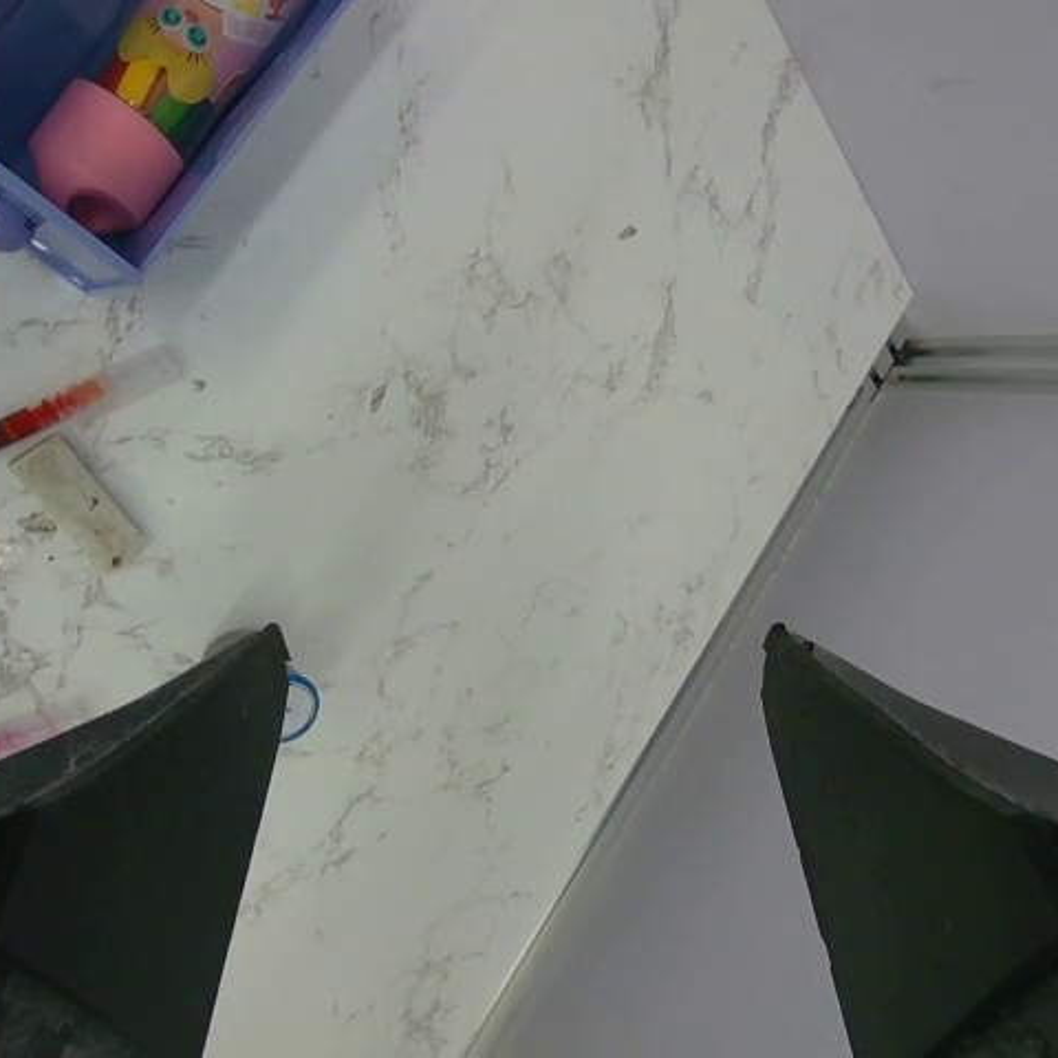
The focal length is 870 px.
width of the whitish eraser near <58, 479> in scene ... 20 mm
